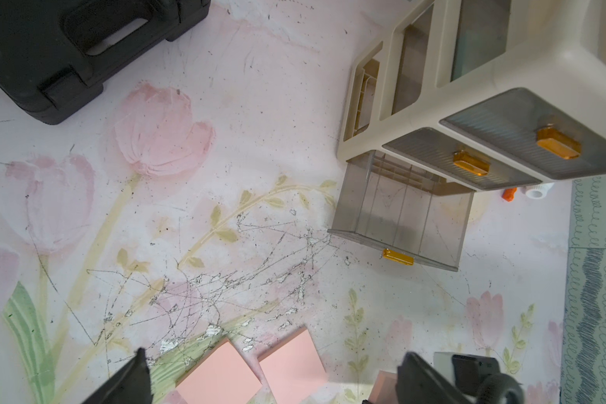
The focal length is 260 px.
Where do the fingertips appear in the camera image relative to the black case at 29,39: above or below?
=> below
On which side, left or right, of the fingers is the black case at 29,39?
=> left
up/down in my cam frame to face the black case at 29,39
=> up
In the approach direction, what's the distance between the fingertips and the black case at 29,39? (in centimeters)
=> 20.4 cm
